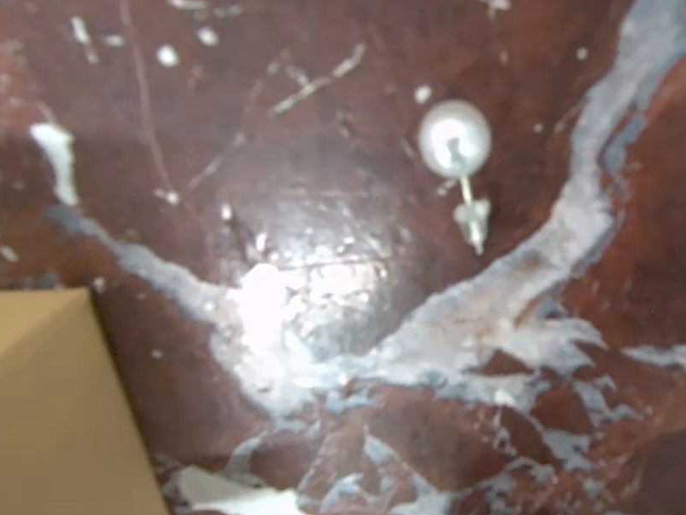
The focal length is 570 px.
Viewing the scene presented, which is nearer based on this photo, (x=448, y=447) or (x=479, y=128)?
(x=479, y=128)

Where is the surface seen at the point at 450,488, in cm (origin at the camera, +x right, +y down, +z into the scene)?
(1.8, 3.4, 9.2)

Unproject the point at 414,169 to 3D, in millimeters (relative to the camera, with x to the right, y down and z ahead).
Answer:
(9, -10, 70)

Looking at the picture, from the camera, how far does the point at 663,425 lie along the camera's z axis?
75 millimetres

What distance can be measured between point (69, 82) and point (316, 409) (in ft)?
0.170

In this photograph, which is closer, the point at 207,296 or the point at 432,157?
the point at 432,157

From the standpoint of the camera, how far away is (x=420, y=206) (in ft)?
0.236

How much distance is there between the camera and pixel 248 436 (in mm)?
99

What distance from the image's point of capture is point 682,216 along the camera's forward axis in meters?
0.061

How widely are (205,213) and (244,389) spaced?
2.7 centimetres

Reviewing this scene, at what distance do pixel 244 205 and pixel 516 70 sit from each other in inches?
1.52

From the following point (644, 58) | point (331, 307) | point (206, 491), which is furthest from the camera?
point (206, 491)

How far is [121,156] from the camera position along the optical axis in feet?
0.270

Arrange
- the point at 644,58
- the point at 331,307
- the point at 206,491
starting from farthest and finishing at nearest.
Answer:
1. the point at 206,491
2. the point at 331,307
3. the point at 644,58

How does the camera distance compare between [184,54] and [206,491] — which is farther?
[206,491]

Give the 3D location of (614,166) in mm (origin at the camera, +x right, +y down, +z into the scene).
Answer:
(32, -10, 62)

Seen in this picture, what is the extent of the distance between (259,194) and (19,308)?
37 mm

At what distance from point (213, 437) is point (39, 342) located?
28 mm

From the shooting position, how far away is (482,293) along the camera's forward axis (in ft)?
0.245

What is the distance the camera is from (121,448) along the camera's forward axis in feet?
0.330

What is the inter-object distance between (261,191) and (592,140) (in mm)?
42

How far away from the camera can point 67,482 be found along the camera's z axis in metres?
0.091

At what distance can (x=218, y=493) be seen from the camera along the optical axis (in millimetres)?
107
